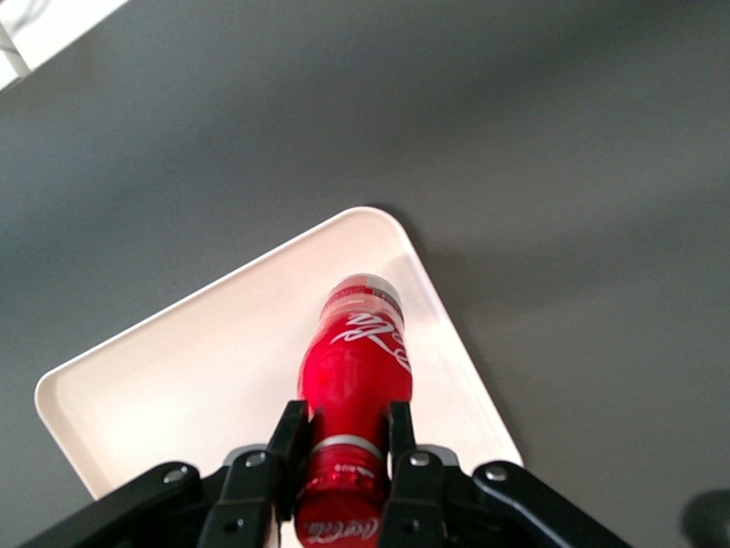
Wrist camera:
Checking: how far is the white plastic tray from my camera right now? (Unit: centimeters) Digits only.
36.5

